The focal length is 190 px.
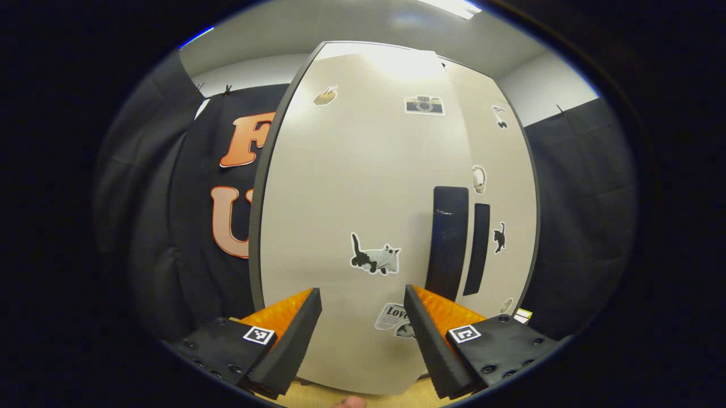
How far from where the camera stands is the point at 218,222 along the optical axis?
0.55 m

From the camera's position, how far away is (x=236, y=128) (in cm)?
59.5

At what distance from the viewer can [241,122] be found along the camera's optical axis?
604 mm

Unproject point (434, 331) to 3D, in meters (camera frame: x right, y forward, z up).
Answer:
(0.040, 0.073, -0.079)

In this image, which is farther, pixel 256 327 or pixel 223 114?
pixel 223 114

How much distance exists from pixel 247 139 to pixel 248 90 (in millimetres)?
417

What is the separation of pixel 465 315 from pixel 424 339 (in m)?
0.03

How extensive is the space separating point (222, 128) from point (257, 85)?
358 millimetres

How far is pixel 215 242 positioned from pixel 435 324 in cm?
81.0

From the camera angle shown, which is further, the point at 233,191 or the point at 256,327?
the point at 233,191

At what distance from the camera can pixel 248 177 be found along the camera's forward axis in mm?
593

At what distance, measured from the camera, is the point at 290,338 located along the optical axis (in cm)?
6.7

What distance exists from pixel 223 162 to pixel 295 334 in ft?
2.58

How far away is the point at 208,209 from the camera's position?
55.2 cm

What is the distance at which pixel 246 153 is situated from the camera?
0.60 m

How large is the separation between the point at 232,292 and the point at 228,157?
0.66 meters

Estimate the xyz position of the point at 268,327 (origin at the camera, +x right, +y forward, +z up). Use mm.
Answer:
(-55, 72, -80)

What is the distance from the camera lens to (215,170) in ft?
1.85

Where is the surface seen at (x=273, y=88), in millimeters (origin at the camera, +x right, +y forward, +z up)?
(-459, 660, 696)

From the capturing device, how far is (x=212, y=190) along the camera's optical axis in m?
0.55
